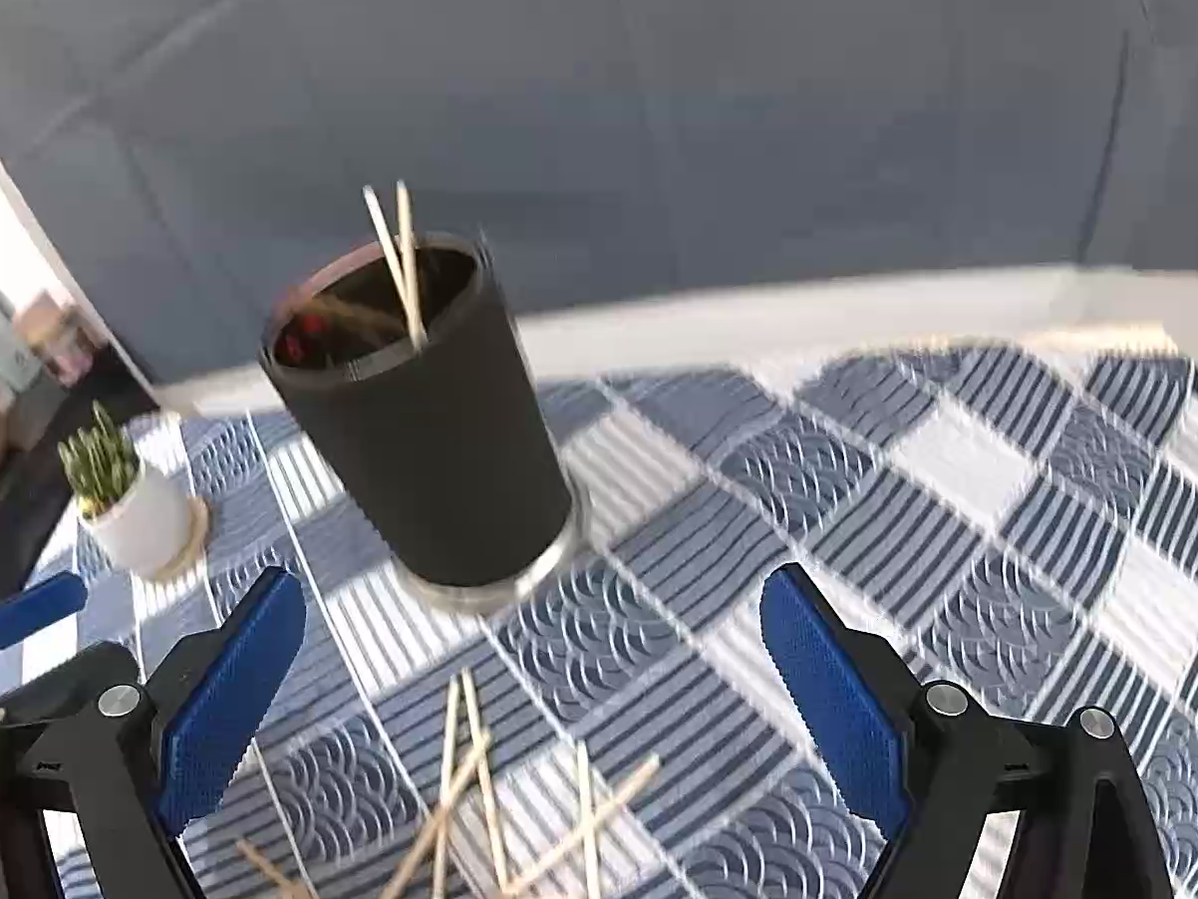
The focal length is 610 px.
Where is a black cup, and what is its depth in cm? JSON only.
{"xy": [435, 438], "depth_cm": 23.7}
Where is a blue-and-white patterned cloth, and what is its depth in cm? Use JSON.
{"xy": [1022, 563], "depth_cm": 22.7}
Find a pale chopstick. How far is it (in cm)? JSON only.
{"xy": [584, 770], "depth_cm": 23.6}
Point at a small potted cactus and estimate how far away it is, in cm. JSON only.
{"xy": [136, 509], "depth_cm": 35.4}
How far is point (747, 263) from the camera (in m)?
0.407
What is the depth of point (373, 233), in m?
0.435
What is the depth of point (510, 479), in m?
0.272
